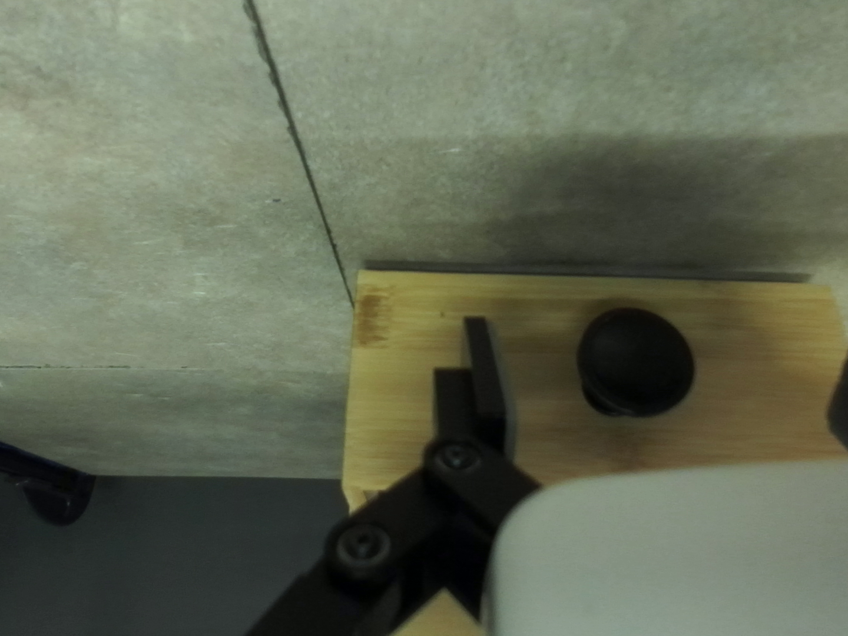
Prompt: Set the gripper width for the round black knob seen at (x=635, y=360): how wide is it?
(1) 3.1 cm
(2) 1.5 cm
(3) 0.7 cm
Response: 1

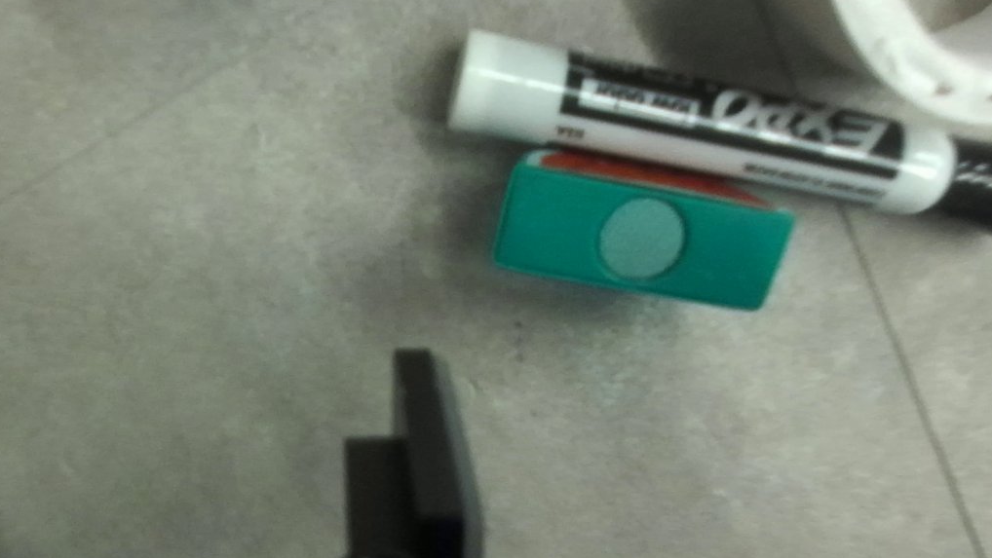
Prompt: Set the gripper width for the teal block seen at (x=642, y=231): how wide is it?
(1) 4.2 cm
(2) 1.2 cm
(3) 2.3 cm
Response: 3

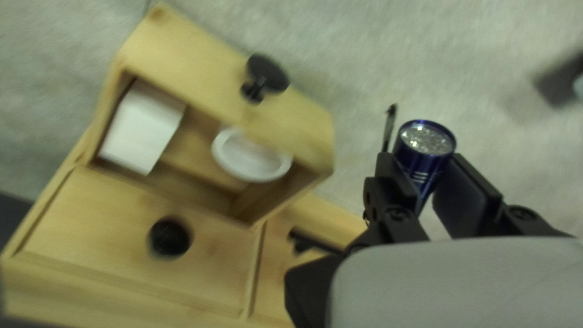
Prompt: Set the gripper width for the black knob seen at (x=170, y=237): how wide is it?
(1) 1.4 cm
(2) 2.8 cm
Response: 2

